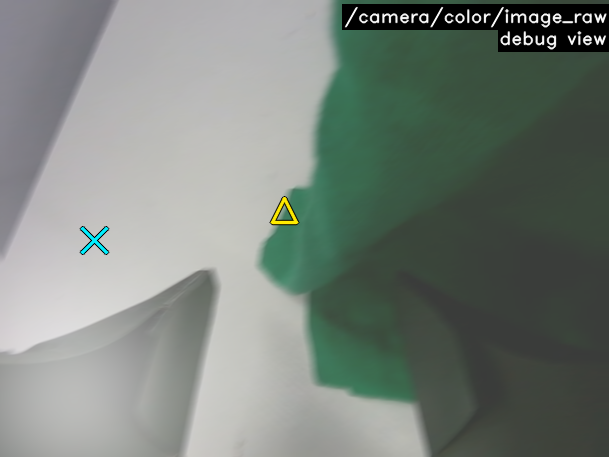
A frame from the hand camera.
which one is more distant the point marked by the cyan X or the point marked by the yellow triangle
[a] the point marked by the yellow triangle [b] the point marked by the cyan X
b

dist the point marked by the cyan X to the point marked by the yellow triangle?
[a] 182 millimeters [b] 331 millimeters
a

